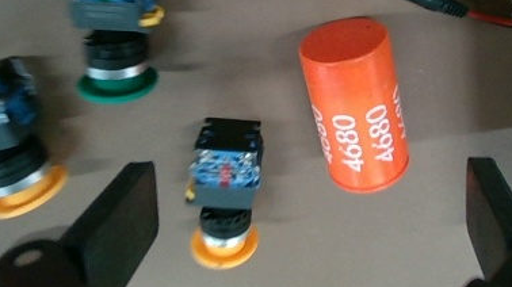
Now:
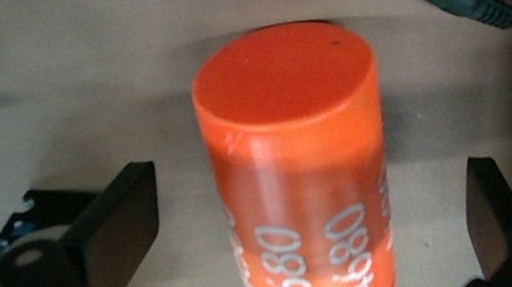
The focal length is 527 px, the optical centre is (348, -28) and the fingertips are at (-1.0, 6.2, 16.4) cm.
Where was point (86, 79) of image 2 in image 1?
[239, 53]
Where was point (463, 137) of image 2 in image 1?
[446, 83]
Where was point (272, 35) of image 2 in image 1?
[336, 24]
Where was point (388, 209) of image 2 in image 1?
[400, 114]
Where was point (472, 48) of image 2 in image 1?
[445, 29]
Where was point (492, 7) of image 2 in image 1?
[451, 5]
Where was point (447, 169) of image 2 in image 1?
[438, 104]
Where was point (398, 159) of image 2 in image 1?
[409, 97]
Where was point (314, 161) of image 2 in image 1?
[359, 80]
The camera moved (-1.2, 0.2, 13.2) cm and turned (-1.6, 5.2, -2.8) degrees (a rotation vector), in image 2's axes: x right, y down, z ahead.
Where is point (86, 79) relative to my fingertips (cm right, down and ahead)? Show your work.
In image 1: (239, 53)
Lens distortion: small
Without the rotation = (239, 53) rotated by (1.6, -5.2, 2.8) degrees = (185, 33)
Shift in x = 185 − 86 = 99 px
Pixels from centre = 185 − 348 = -163 px
Depth = (focal length × move right − pixels from centre × move ahead) ÷ shift = (527 × (-1.2) − (-163) × 13.2) ÷ 99 = (-632.4 − (-2151.6)) ÷ 99 = 1519.2 ÷ 99 = 15.3 cm
Right of the camera = (x − centre x) × depth ÷ focal length = (86 − 348) × 15.3 ÷ 527 = -7.6 cm
Down from the camera = (y − centre y) × depth ÷ focal length = (79 − (-28)) × 15.3 ÷ 527 = 3.1 cm
From the fingertips = (right, down, depth) − fingertips = (-7.6, 3.1, 15.3) − (-1.0, 6.2, 16.4) = (-6.6, -3.1, -1.1) cm
Between the fingers? no
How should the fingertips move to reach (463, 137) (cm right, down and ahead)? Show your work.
In image 1: (446, 83)
Lens distortion: small
Without the rotation = (446, 83) rotated by (1.6, -5.2, 2.8) degrees = (392, 70)
Shift in x = 392 − 463 = -71 px
Pixels from centre = 392 − 348 = 44 px
Depth = (focal length × move right − pixels from centre × move ahead) ÷ shift = (527 × (-1.2) − 44 × 13.2) ÷ (-71) = (-632.4 − 580.8) ÷ (-71) = -1213.2 ÷ (-71) = 17.1 cm
Right of the camera = (x − centre x) × depth ÷ focal length = (463 − 348) × 17.1 ÷ 527 = 3.7 cm
Down from the camera = (y − centre y) × depth ÷ focal length = (137 − (-28)) × 17.1 ÷ 527 = 5.4 cm
From the fingertips = (right, down, depth) − fingertips = (3.7, 5.4, 17.1) − (-1.0, 6.2, 16.4) = (4.7, -0.8, 0.7) cm
Between the fingers? maybe
